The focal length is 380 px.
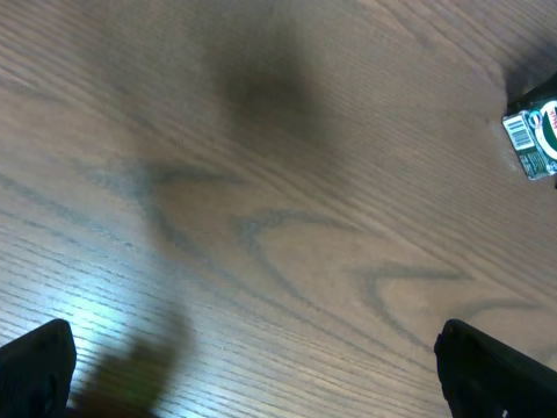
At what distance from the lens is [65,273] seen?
9.68 inches

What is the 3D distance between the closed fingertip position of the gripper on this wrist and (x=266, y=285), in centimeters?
19.5

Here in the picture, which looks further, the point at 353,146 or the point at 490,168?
the point at 490,168

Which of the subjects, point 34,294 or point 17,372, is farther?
point 34,294

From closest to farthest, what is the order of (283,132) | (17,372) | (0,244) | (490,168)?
(17,372) < (0,244) < (283,132) < (490,168)

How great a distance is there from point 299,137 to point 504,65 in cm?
22.3

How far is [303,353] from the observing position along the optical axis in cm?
29.4

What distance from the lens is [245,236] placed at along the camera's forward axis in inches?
11.24

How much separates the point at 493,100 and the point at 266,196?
0.241m

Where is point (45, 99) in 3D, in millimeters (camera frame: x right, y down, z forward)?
(-161, -76, 249)

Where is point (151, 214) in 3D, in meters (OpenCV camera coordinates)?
(-0.092, 0.004, 0.266)

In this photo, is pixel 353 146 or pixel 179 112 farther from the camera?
pixel 353 146

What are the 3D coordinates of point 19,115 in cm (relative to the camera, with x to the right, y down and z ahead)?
(-17.7, -6.4, 24.3)

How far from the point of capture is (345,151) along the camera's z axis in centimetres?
31.5

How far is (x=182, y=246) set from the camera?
0.271 meters

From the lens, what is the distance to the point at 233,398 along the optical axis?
27.6cm

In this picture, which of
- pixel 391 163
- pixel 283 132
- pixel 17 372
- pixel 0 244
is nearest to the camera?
pixel 17 372

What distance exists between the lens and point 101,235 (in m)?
0.255

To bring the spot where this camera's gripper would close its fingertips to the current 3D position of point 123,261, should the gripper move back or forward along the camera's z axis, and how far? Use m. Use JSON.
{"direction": "forward", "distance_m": 0.163}

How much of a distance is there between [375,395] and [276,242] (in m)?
0.150

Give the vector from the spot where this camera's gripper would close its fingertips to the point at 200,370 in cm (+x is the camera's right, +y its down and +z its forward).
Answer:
(-4.9, 8.4, 17.4)

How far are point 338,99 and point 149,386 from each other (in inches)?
10.38

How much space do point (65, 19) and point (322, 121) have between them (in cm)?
20.4

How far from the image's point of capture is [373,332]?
0.313 m

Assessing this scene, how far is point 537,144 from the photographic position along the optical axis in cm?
35.1

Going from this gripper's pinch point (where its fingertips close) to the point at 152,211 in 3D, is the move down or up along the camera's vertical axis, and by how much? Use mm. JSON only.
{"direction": "up", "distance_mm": 32}

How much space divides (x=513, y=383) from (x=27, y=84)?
11.86 inches
